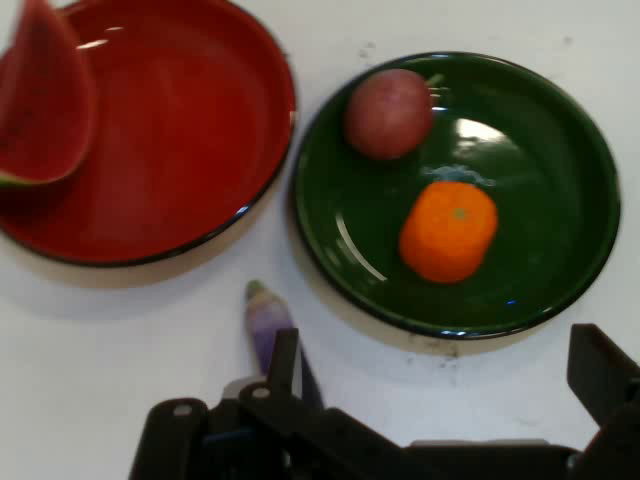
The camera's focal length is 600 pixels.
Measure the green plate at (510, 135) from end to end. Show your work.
Real size ≈ 22.0 cm
Edges: (294, 195), (618, 195)
Apparent size = 618 − 294 = 324 px
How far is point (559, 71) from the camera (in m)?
0.486
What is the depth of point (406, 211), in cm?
44.1
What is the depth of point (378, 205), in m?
0.444
